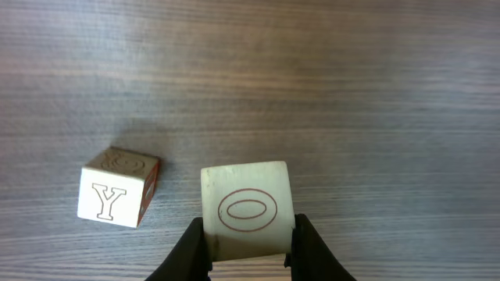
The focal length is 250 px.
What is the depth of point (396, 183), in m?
0.174
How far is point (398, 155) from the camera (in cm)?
16.7
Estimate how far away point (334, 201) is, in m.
0.174
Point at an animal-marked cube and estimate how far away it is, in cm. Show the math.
Location: (120, 172)
Edges: (110, 222), (123, 150)
Apparent size = √((123 - 110)² + (222 - 150)²) = 73 px
Actual size ≈ 4.0 cm
Depth = focal length · actual size / apparent size = 250 · 4.0 / 73 = 13.7 cm
